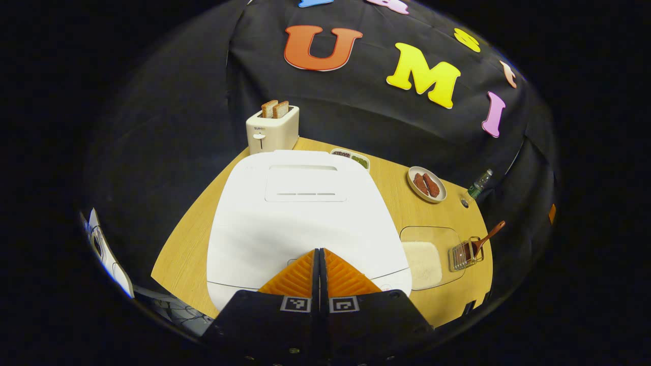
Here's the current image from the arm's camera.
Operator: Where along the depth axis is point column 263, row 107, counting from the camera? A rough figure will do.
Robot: about 38 cm
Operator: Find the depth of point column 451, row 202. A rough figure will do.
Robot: about 50 cm
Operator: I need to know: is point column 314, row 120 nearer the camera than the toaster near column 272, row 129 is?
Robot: nope
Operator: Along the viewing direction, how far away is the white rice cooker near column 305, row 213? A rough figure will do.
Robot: about 18 cm
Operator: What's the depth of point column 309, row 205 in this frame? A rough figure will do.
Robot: about 19 cm
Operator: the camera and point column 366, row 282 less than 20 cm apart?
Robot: yep
